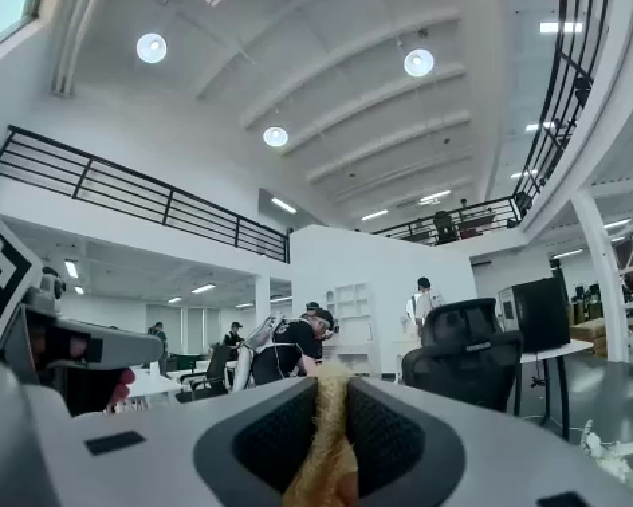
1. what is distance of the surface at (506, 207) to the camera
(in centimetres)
371.0 cm
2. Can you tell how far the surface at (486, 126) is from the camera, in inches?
133.7 in
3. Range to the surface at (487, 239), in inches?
147.0 in
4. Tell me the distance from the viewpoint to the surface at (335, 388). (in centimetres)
9.7 cm
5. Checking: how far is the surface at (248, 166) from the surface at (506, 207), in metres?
6.363 m
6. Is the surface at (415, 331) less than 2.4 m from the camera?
No
